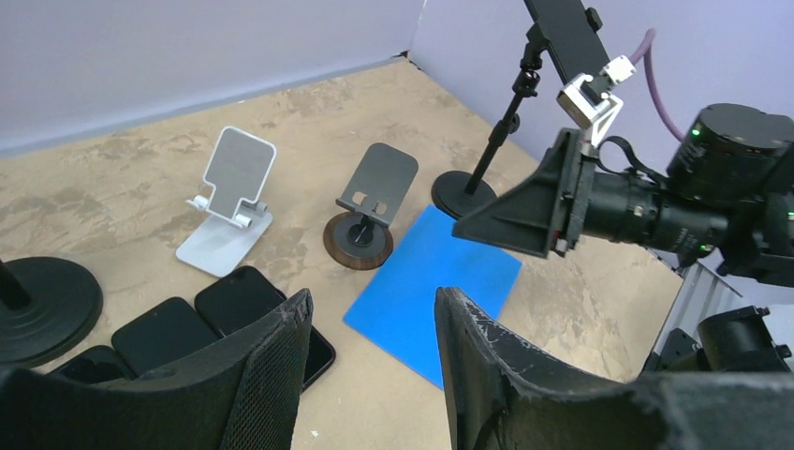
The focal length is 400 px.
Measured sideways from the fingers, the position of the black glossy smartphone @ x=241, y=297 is 16.6cm left.
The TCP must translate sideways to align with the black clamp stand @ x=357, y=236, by 5.2cm left.
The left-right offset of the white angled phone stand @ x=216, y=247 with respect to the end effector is 20.7cm left.
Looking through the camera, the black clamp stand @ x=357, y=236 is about 52.6cm away.
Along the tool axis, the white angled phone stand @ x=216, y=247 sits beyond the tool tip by 21.4cm.
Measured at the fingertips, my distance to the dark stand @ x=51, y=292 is 39.2cm.
